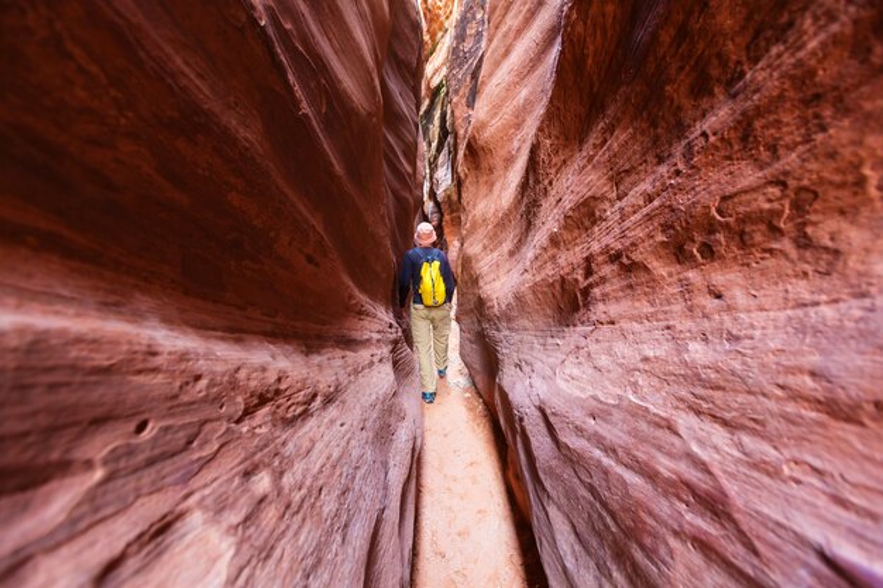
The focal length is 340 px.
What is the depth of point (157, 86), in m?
1.279
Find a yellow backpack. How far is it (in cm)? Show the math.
Position in the image: (432, 281)
Endpoints: (430, 253), (433, 305)
Size in pixels = √((433 - 430)² + (305 - 253)²) = 52 px
True size ≈ 49.9 cm
Depth = focal length · true size / size in pixels = 340 · 49.9 / 52 = 326.3 cm
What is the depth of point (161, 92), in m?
1.289
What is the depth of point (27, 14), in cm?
107.9
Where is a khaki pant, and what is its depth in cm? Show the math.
Position in the image: (430, 339)
Endpoints: (429, 391), (432, 306)
Size in pixels = √((432 - 429)² + (391 - 306)²) = 85 px
True size ≈ 86.8 cm
Depth = focal length · true size / size in pixels = 340 · 86.8 / 85 = 347.2 cm
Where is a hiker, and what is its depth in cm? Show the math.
Position in the image: (428, 305)
Endpoints: (423, 223), (433, 401)
Size in pixels = √((433 - 423)² + (401 - 223)²) = 178 px
True size ≈ 176.0 cm
Depth = focal length · true size / size in pixels = 340 · 176.0 / 178 = 336.2 cm
